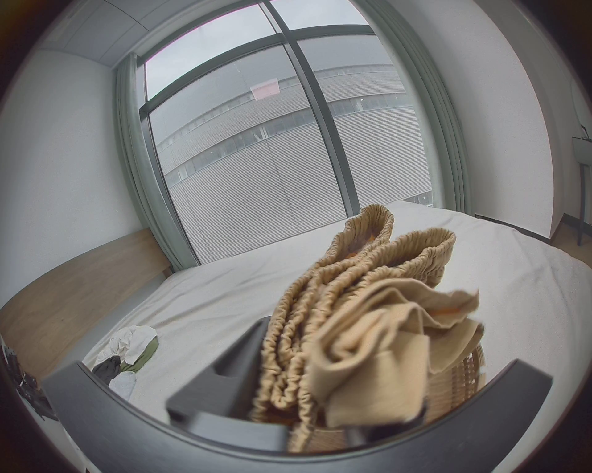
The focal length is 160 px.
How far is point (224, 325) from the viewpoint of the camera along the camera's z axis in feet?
1.39

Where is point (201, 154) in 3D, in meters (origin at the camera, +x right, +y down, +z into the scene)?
(-0.758, -0.671, 1.088)

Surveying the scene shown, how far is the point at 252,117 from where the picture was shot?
40.05 inches

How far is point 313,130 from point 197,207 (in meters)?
1.10

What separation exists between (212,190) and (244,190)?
27.7 cm

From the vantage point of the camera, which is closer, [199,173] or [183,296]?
[183,296]

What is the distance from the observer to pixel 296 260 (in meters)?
0.70

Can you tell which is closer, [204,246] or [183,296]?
[183,296]

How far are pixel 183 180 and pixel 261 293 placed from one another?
1.23 metres

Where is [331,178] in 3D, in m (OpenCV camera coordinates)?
(0.278, -0.441, 1.142)

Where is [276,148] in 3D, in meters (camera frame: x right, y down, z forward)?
(-0.139, -0.654, 1.085)

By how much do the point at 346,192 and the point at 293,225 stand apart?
46.1 cm

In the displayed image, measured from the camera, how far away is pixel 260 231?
1.22 metres

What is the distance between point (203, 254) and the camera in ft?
4.21

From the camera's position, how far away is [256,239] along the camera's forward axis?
123.9cm

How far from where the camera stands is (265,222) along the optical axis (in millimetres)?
1211

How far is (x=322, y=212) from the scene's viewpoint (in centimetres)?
119.9

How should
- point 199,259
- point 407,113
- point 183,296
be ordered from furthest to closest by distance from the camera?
point 199,259 > point 407,113 > point 183,296

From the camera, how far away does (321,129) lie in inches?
39.85

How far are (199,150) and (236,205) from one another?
1.848 feet

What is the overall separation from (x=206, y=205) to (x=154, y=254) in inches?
24.31

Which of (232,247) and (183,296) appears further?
(232,247)

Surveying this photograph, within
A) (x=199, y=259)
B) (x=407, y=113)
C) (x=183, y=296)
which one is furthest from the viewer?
(x=199, y=259)
